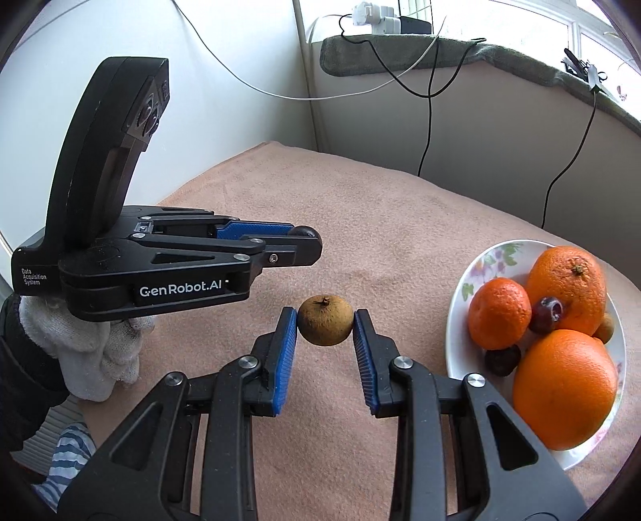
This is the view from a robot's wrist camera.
**Do you know how wide the brown fruit near 325,317 is? A rough figure will do.**
26mm

